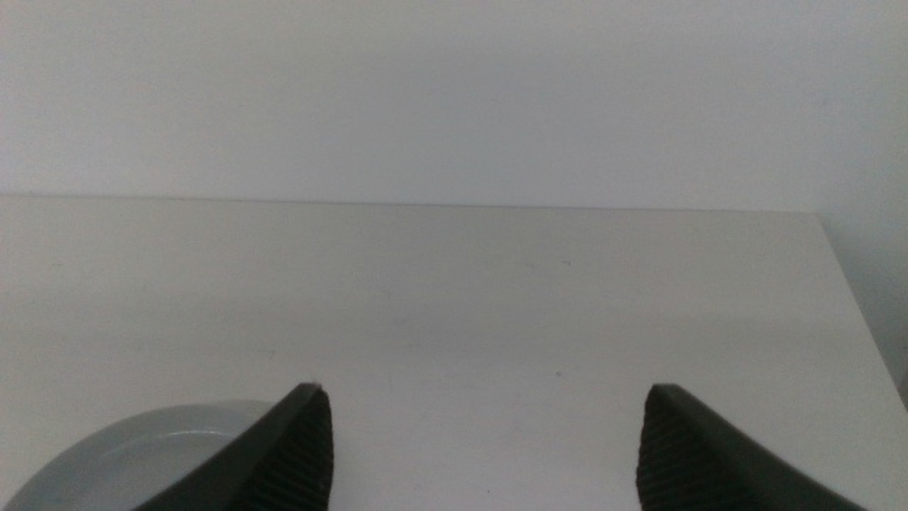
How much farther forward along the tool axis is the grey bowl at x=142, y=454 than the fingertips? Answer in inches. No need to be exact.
Roughly 10 inches.
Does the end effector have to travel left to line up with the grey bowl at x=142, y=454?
Yes.
